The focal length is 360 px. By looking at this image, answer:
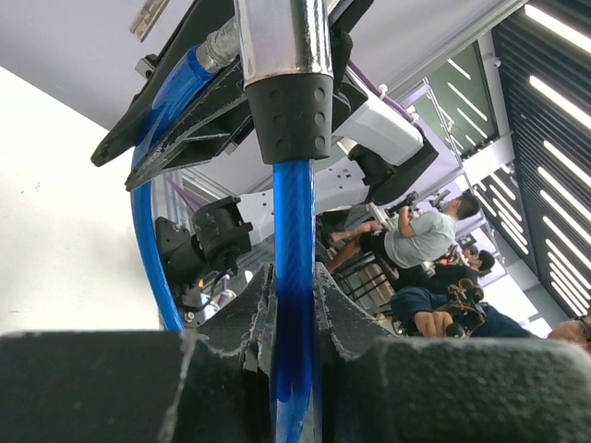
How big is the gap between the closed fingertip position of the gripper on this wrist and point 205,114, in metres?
0.093

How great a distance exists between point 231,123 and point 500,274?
4820 millimetres

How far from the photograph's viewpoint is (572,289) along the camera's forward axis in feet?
12.865

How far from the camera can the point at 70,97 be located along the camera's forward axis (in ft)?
2.004

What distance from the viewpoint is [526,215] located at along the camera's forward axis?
438.8cm

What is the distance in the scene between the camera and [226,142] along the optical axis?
235 mm

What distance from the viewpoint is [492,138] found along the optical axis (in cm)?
389.9

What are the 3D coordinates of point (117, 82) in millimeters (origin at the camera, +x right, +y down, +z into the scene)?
(-309, -248, 623)

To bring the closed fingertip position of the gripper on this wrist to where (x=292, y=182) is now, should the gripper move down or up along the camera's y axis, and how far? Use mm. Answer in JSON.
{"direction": "up", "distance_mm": 30}

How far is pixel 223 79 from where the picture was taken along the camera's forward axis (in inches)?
7.22

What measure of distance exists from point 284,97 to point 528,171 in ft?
15.577

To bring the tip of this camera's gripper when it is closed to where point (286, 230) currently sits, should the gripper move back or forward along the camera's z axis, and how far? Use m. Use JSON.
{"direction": "back", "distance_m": 0.045}

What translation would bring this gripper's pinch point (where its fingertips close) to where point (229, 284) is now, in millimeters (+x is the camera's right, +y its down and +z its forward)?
(-122, 91, 516)

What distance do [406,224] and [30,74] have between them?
8.471ft

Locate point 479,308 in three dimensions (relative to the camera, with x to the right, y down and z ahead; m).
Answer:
(0.524, 0.238, 1.025)

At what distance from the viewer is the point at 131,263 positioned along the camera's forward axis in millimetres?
498

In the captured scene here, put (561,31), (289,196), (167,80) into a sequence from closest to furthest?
(289,196) < (167,80) < (561,31)

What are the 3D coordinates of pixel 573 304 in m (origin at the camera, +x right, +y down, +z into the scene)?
(3.074, 0.872, 3.958)

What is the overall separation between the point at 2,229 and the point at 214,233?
0.230m

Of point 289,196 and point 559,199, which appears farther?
point 559,199

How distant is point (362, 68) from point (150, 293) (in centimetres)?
60.3

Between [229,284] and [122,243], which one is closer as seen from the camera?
[122,243]

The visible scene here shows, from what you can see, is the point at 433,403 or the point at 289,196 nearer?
the point at 433,403

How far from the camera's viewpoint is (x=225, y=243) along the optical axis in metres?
0.488

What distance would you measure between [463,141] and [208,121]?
4.341 metres

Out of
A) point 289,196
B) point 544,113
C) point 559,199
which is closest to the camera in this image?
point 289,196

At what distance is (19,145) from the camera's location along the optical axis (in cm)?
45.4
